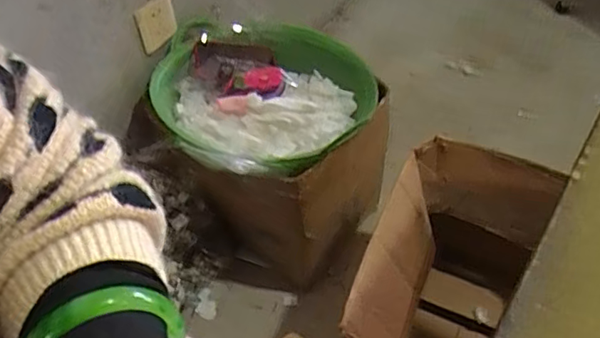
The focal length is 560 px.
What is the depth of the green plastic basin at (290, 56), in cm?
99.2
